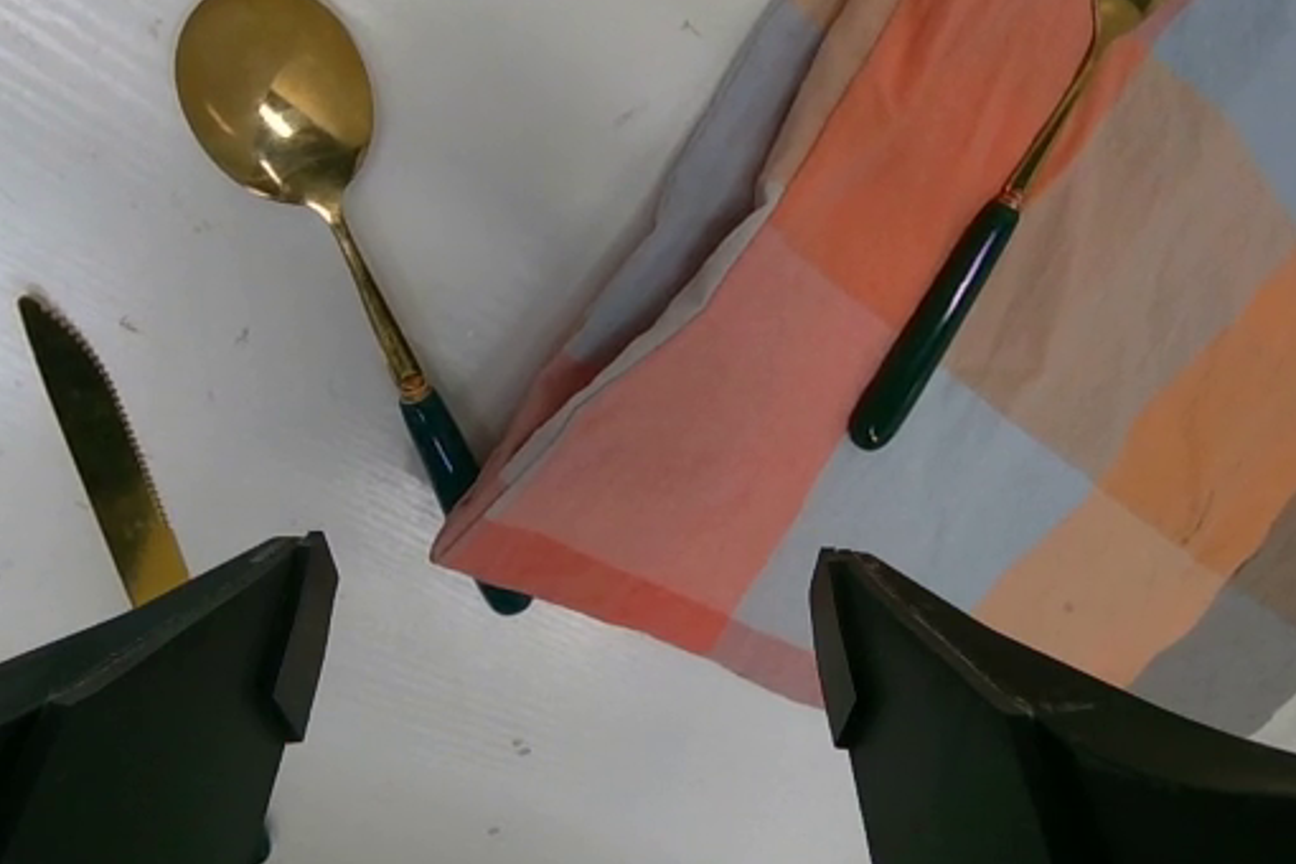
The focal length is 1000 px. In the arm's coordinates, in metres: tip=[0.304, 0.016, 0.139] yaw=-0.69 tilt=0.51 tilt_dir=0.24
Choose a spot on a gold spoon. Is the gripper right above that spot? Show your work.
Gold spoon: at (275, 90)
Spot straight below the gripper: (425, 302)
Error right in the image ≈ -0.030 m
Error up in the image ≈ 0.054 m
Image right, in the arm's axes = (cos(yaw), sin(yaw)) = (cos(-0.69), sin(-0.69)) = (0.771, -0.637)
Image up, in the arm's axes = (-sin(yaw), cos(yaw)) = (0.637, 0.771)
Move = error right × image right + error up × image up = -0.030 × (0.771, -0.637) + 0.054 × (0.637, 0.771) = (0.011, 0.061) m
Target = tip + move = (0.304, 0.016) + (0.011, 0.061) = (0.315, 0.077) m
Distance to move = √(0.011² + 0.061²) = 0.062 m
Lined up (within 0.02 m)? 0.062 ≥ 0.02, so no
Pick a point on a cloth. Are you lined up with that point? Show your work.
Cloth: at (1149, 471)
Spot straight below the gripper: (425, 302)
Error right in the image ≈ 0.255 m
Error up in the image ≈ -0.087 m
Image right, in the arm's axes = (cos(yaw), sin(yaw)) = (cos(-0.69), sin(-0.69)) = (0.771, -0.637)
Image up, in the arm's axes = (-sin(yaw), cos(yaw)) = (0.637, 0.771)
Move = error right × image right + error up × image up = 0.255 × (0.771, -0.637) + (-0.087) × (0.637, 0.771) = (0.141, -0.230) m
Target = tip + move = (0.304, 0.016) + (0.141, -0.230) = (0.445, -0.214) m
Distance to move = √(0.141² + (-0.230)²) = 0.270 m
Lined up (within 0.02 m)? 0.270 ≥ 0.02, so no
